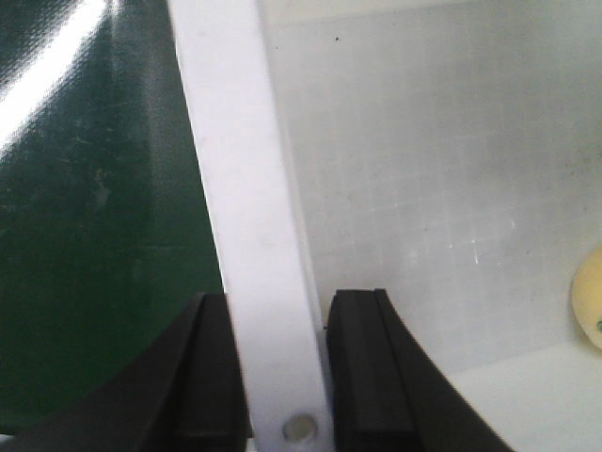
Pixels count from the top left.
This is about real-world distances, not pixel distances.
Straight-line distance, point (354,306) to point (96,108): 295 millimetres.
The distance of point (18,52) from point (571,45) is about 387 millimetres.
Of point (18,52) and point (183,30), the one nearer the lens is point (183,30).
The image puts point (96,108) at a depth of 335 millimetres.
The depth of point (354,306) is 98 millimetres.
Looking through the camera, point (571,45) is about 328 millimetres away.
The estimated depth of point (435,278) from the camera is 328 millimetres.
